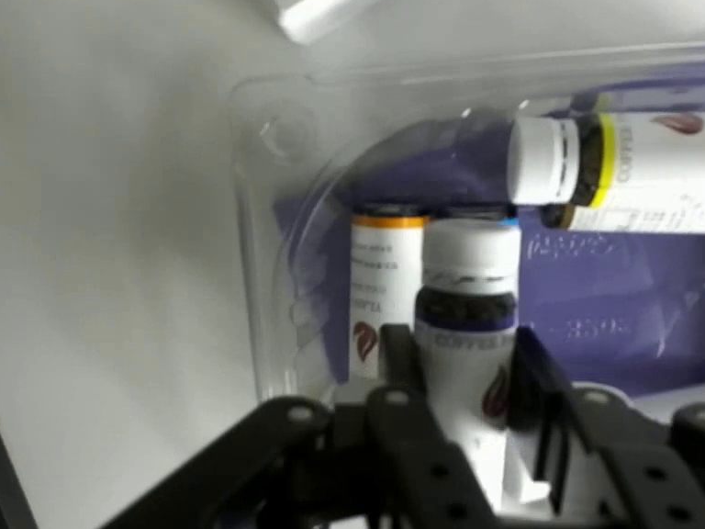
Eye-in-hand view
From the container at pixel (285, 135) to the surface at (244, 314) it is 61 mm.
Looking at the container at pixel (285, 135) and the surface at (328, 11), the camera sits closer to the surface at (328, 11).
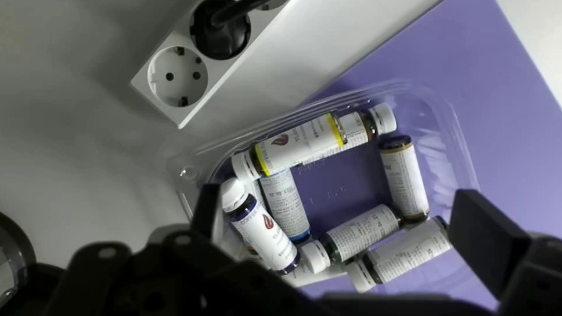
From the purple-banded bottle at pixel (266, 232) to the surface at (314, 225) it is 60 mm.
Looking at the surface at (248, 164) and the surface at (314, 225), the camera sits closer to the surface at (248, 164).
